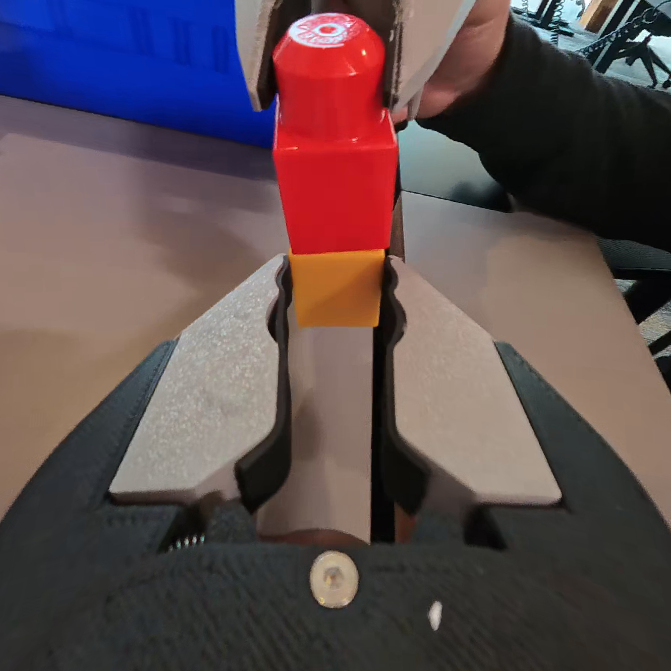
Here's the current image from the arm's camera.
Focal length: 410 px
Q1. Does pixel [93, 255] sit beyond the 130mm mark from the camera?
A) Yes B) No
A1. A

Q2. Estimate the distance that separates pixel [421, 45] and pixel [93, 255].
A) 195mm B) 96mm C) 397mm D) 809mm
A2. A

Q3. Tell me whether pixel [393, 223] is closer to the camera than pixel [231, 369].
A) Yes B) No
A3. B

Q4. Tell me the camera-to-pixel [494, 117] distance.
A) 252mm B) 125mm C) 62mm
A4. A

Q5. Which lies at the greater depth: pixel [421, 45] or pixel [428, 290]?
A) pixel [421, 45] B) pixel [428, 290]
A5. B

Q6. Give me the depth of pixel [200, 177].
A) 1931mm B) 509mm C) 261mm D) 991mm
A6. C

